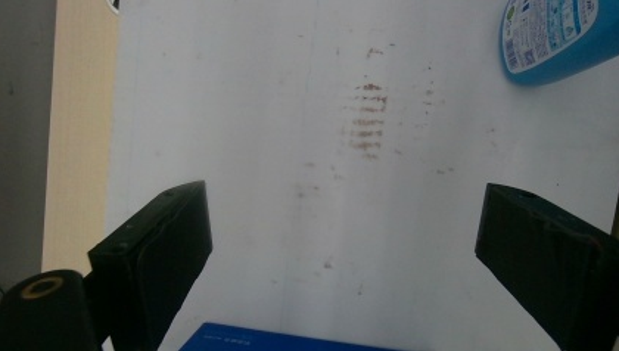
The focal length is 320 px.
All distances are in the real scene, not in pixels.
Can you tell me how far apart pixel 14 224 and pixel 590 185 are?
1.576 m

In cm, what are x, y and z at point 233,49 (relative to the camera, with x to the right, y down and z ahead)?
(-7.6, -12.5, 31.8)

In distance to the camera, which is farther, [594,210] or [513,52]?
[594,210]

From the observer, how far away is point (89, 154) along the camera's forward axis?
14.07 inches

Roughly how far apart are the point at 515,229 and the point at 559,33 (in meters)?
0.222

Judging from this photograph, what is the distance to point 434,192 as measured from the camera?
0.308m

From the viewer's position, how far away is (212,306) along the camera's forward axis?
0.338 m

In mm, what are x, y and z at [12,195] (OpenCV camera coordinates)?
(-1056, 71, 1135)

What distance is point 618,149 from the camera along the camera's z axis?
289 millimetres

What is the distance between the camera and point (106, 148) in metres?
0.352

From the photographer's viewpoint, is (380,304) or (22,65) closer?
(380,304)

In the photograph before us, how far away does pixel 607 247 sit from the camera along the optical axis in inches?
2.20

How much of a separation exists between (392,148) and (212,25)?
21.6 centimetres

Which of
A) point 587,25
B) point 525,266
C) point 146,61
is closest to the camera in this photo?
point 525,266

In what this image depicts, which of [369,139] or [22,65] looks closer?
[369,139]

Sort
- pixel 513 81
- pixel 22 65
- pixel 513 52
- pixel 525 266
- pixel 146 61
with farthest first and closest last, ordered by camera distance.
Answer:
pixel 22 65 > pixel 146 61 > pixel 513 81 > pixel 513 52 > pixel 525 266

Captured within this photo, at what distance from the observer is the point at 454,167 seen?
30.4 centimetres

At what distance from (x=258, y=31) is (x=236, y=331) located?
0.999 feet

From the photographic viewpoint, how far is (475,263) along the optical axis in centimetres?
30.8

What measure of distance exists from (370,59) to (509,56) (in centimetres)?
12.0

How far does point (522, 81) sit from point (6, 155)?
151.5 centimetres

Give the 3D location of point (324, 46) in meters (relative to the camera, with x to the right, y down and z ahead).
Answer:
(0.015, -0.125, 0.309)

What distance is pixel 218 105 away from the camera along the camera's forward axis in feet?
1.061
